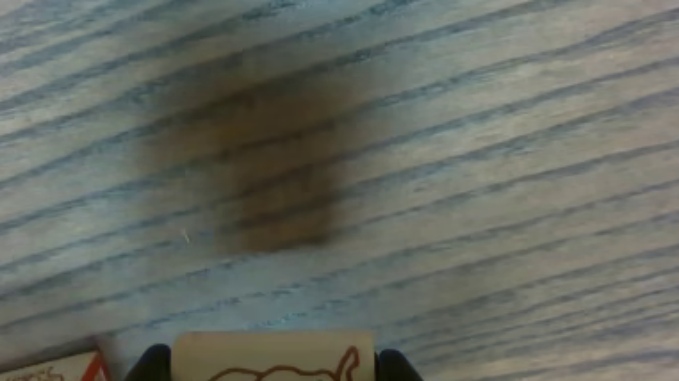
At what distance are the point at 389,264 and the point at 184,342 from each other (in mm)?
68

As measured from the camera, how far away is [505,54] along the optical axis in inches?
5.30

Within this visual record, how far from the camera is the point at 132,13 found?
0.122 metres

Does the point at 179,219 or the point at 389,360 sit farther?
the point at 179,219

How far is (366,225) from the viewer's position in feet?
0.461

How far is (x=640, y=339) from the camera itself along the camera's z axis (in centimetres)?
15.7

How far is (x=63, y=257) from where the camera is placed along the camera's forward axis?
13.3 centimetres

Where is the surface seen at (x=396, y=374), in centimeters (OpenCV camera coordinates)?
(0.8, 2.6, 8.3)

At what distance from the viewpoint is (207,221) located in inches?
5.33

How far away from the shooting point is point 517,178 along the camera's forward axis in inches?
5.61

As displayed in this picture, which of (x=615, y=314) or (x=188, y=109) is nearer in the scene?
(x=188, y=109)

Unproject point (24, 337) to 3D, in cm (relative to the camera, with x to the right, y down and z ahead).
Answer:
(-7.7, 3.6, 13.7)

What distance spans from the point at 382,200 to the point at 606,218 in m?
0.056

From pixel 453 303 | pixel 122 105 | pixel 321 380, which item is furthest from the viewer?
pixel 453 303

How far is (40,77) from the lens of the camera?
0.123m

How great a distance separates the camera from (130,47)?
0.406 feet

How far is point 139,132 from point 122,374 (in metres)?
0.062

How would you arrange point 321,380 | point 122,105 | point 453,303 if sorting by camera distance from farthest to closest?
point 453,303 > point 122,105 > point 321,380

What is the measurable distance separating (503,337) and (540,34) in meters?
0.075

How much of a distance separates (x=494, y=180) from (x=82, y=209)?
0.098 m

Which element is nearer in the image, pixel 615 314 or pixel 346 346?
pixel 346 346

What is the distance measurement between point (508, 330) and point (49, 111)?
124mm

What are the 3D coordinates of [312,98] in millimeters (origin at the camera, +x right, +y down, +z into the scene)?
(-6, -21, 132)
